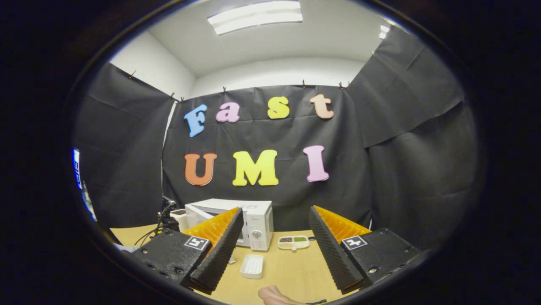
- The spot at pixel x=312, y=204 and the food @ x=293, y=242: which of them is farther from the lens?
[A] the spot at pixel x=312, y=204
[B] the food @ x=293, y=242
- A
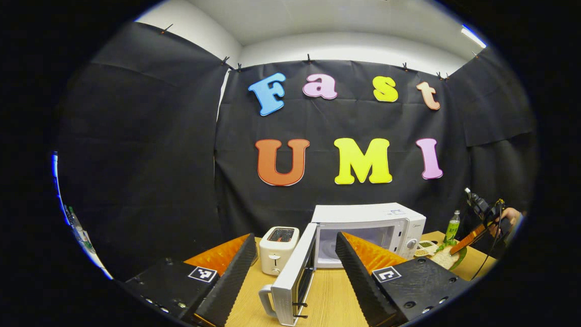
- The white toaster @ x=279, y=244 and the open door @ x=294, y=280: which of them is farther from the lens?
[A] the white toaster
[B] the open door
- A
